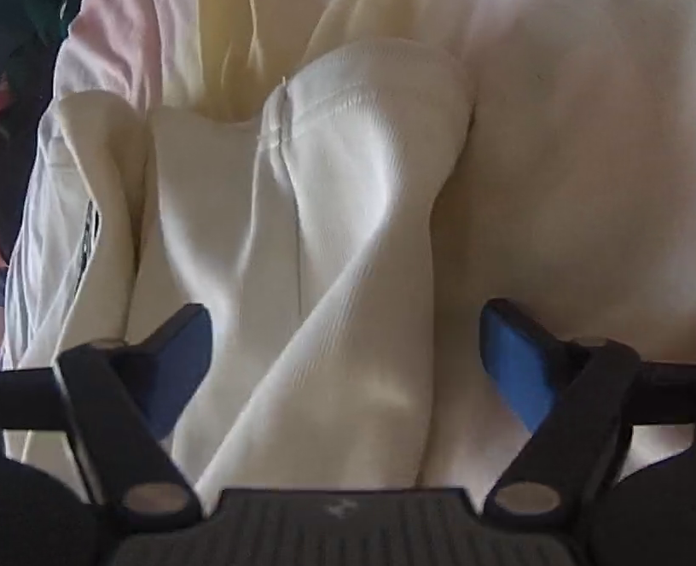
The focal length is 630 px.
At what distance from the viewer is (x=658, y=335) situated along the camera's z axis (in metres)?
0.128

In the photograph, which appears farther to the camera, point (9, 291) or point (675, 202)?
point (9, 291)

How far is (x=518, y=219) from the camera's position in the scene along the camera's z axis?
0.164m

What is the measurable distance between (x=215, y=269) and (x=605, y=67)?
0.149 meters

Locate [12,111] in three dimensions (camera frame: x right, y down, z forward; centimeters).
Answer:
(-62.9, -29.7, 103.8)

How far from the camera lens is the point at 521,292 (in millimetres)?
161

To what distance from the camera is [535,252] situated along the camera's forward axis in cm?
15.8

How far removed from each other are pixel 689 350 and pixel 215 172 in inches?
7.29

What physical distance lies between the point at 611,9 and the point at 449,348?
0.099 m

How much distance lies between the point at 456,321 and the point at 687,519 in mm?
120

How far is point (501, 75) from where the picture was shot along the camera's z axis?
0.175 meters

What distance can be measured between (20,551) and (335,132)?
15.4 cm

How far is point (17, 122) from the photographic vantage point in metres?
1.030

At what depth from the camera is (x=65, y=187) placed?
1.666 feet

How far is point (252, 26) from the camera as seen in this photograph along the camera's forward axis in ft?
0.947

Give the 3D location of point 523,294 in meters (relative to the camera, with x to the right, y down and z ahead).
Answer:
(0.045, 0.004, 0.161)

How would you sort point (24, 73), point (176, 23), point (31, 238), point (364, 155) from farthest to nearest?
point (24, 73), point (31, 238), point (176, 23), point (364, 155)

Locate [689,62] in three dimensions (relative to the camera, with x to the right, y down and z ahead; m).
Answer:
(0.079, -0.048, 0.125)

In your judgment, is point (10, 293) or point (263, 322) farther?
point (10, 293)

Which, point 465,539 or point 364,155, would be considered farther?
point 364,155

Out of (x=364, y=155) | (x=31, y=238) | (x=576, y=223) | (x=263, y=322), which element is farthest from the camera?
(x=31, y=238)

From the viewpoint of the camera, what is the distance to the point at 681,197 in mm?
126

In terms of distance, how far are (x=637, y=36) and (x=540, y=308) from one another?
0.072m
